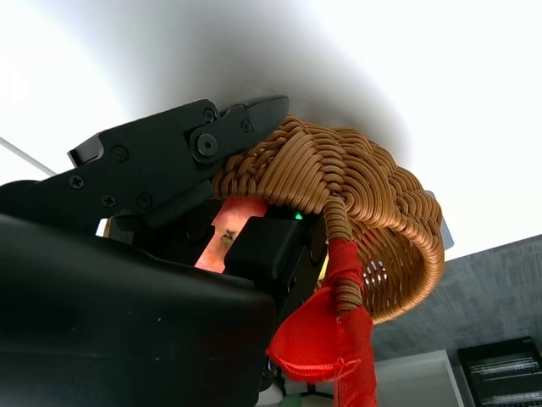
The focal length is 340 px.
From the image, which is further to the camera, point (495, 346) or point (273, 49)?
point (495, 346)

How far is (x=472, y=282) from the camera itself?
1.806 m

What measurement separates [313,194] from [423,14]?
0.114 meters

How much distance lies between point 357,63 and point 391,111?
0.042m

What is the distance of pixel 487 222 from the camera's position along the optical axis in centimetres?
29.8

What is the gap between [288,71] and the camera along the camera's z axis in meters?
0.189

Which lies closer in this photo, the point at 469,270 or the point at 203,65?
the point at 203,65

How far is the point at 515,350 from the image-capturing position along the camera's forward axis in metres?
2.604

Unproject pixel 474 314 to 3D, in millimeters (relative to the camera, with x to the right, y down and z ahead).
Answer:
(1313, 707, 2157)

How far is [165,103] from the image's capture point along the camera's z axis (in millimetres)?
205

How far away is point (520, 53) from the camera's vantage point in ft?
0.588

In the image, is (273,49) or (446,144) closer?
(273,49)

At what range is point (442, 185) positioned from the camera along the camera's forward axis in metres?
0.260

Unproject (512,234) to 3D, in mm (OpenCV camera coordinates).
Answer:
(226, 27, 312)

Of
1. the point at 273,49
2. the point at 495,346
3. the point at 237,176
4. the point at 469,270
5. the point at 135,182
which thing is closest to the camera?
the point at 135,182

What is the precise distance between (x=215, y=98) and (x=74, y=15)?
0.080m

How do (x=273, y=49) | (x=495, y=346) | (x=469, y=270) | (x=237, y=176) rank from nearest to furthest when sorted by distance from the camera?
(x=237, y=176), (x=273, y=49), (x=469, y=270), (x=495, y=346)

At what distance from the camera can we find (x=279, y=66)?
186 mm

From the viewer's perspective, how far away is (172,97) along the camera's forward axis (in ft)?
0.663

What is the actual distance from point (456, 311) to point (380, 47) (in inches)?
93.81

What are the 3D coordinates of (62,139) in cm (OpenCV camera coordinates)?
(-14.5, -4.5, 22.7)

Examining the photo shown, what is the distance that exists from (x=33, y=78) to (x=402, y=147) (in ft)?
0.770
